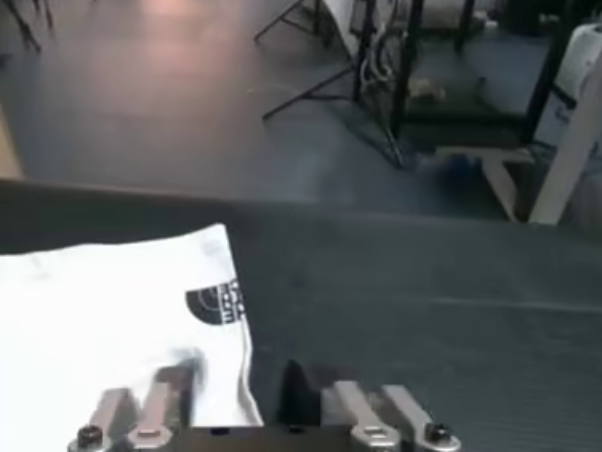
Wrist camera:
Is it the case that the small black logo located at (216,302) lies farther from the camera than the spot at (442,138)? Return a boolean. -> false
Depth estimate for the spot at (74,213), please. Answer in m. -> Maybe 0.301 m.
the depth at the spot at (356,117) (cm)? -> It's 225.7 cm away.
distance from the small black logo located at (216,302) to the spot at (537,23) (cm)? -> roughly 361.4 cm
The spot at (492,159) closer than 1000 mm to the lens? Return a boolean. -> false
